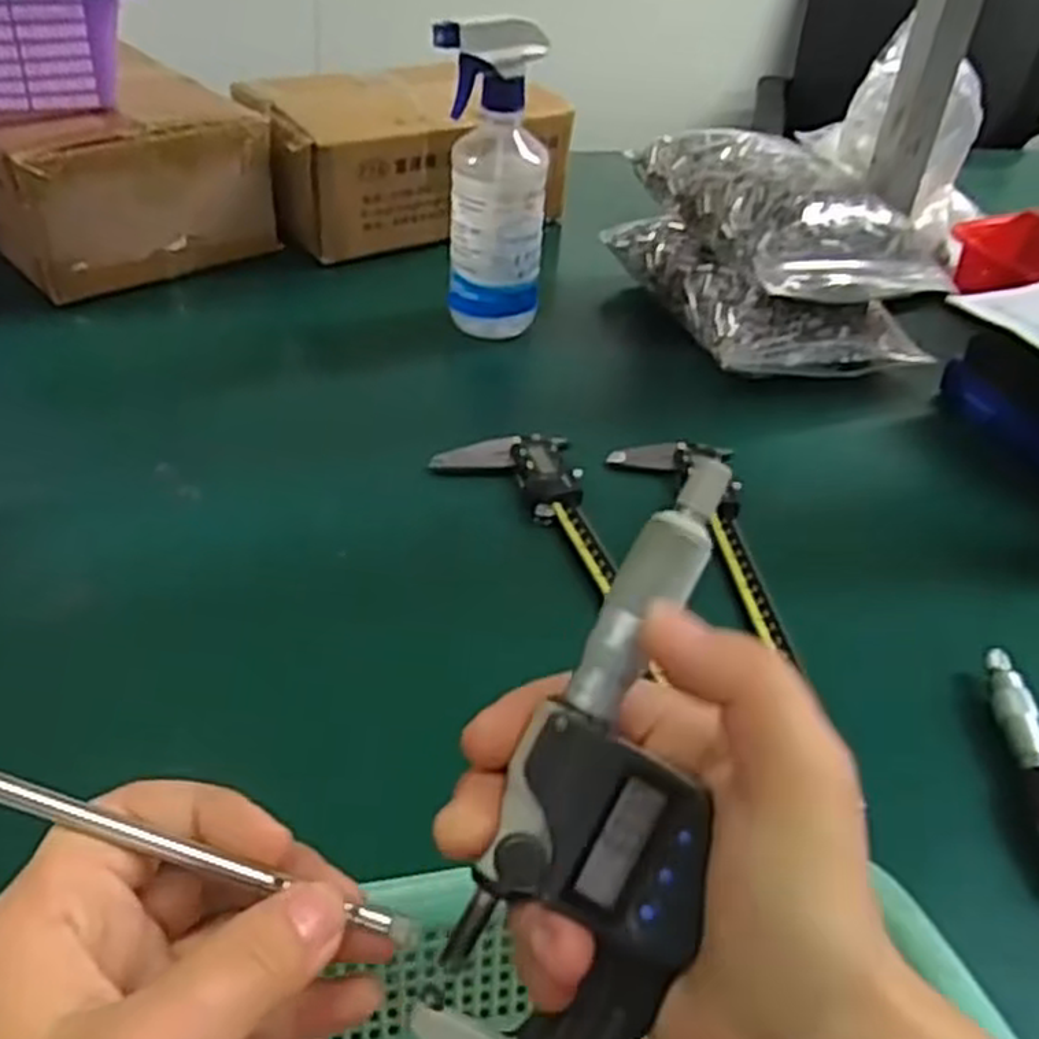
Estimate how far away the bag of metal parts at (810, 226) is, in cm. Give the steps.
Opposite edges: (631, 155), (951, 290)
Physical size ≈ 26.9 cm
Apparent size = √((951 − 631)² + (290 − 155)²) = 347 px
Focal length ≈ 950 px
Distance from the camera = focal length × physical size / apparent size = 950 × 26.9 / 347 = 73.6 cm
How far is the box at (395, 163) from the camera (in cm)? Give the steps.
Opposite edges: (271, 172), (571, 144)
Physical size ≈ 27.7 cm
Apparent size = √((571 − 271)² + (172 − 144)²) = 301 px
Distance from the camera = focal length × physical size / apparent size = 950 × 27.7 / 301 = 87.4 cm
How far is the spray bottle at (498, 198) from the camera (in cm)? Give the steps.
Opposite edges: (486, 18), (506, 340)
Physical size ≈ 23.4 cm
Apparent size = √((506 − 486)² + (340 − 18)²) = 323 px
Distance from the camera = focal length × physical size / apparent size = 950 × 23.4 / 323 = 68.8 cm
